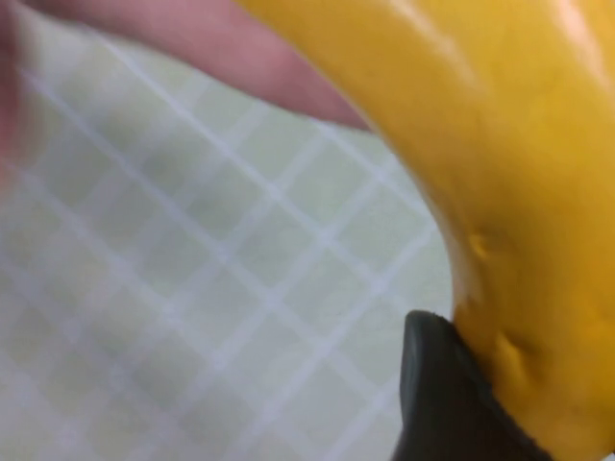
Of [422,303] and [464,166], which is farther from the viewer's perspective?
[422,303]

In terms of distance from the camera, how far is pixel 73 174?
364 mm

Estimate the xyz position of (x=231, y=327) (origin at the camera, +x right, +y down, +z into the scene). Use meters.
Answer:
(-0.042, 0.048, 0.332)

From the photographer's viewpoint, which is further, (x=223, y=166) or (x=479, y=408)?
(x=223, y=166)

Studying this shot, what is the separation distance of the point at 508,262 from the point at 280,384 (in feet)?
0.84

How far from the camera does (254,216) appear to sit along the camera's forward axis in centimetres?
33.7

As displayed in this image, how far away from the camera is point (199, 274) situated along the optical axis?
338mm

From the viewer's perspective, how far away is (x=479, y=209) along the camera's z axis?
0.256ft

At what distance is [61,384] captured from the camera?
35.1 cm

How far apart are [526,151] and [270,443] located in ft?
0.92

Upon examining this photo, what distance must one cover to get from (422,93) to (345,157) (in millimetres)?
259

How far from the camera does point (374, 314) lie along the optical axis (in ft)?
1.03

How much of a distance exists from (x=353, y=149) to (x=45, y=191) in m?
0.19

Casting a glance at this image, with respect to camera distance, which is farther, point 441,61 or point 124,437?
point 124,437

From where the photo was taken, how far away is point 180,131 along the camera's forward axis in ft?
1.16

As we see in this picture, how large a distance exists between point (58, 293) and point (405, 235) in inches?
8.34

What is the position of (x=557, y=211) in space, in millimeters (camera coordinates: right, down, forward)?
(31, -4, 73)

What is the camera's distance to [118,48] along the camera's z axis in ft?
1.21

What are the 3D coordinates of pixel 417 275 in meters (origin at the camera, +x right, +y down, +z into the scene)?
(0.061, 0.017, 0.313)

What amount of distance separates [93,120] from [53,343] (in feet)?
0.46

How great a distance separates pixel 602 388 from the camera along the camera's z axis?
0.08m
